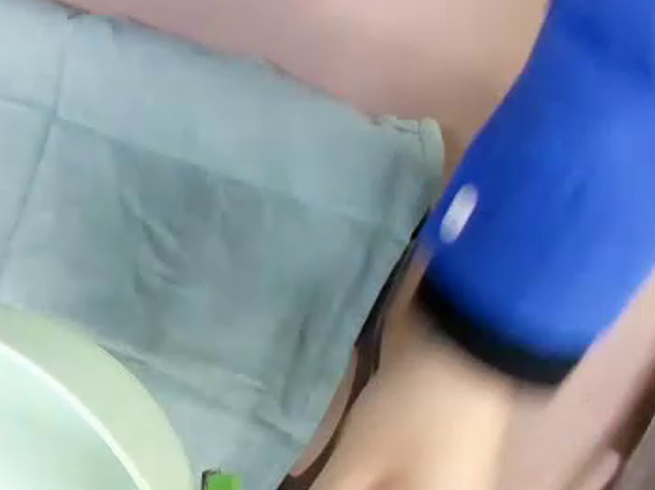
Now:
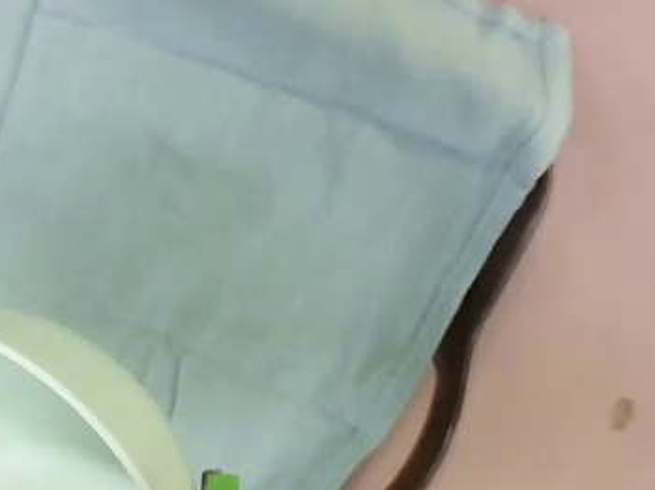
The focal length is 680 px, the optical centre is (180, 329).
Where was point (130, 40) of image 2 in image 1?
[121, 141]
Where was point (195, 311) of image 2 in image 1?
[169, 343]
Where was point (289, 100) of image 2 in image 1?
[235, 184]
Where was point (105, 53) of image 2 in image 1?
[103, 150]
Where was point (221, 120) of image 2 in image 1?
[187, 200]
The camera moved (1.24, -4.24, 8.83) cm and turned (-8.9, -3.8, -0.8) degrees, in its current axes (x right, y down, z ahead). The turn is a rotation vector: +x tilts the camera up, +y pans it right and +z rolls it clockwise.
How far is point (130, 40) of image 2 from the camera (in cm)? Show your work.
In image 1: (121, 141)
Lens distortion: too large to triangulate
Estimated depth ≈ 24.4 cm
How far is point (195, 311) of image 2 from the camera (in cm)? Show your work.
In image 1: (169, 343)
Lens distortion: small
Corrected for the turn = (169, 343) rotated by (8.9, 3.8, 0.8) degrees = (215, 237)
Parallax in y = 237 − 311 = -74 px
Pixels from centre = 237 − 329 = -92 px
Depth = (focal length × move down − pixels from centre × move ahead) ÷ parallax = (680 × (-4.24) − (-92) × 8.83) ÷ (-74) = (-2883.2 − (-812.36)) ÷ (-74) = -2070.84 ÷ (-74) = 28.0 cm
